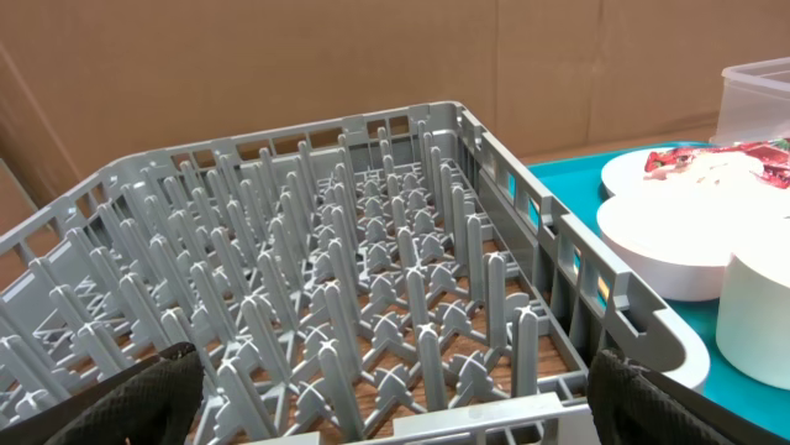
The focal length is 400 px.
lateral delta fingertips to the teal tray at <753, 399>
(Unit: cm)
21.9 to the right

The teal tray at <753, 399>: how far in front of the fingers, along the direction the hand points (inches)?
4.0

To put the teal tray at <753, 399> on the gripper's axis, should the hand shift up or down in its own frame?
down

